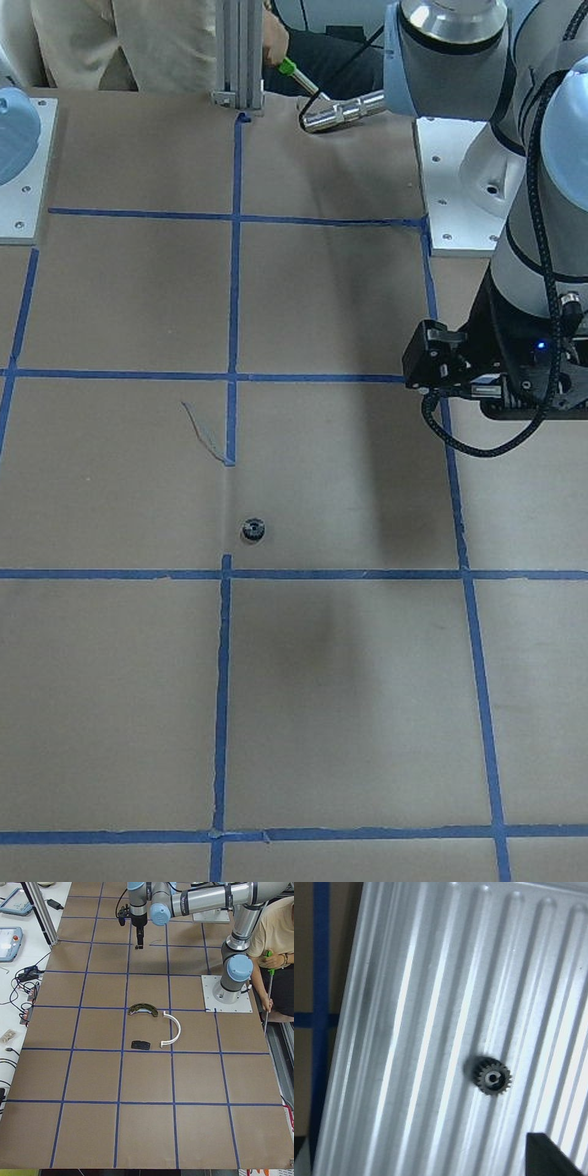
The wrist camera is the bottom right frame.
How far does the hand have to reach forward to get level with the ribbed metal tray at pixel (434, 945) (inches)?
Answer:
2.7 inches.
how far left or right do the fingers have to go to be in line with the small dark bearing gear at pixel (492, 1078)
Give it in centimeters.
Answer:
Right by 5.2 centimeters.
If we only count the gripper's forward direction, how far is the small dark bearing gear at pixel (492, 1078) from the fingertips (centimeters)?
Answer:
6.2 centimeters.
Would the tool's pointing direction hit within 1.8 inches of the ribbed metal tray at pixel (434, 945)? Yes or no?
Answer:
No.
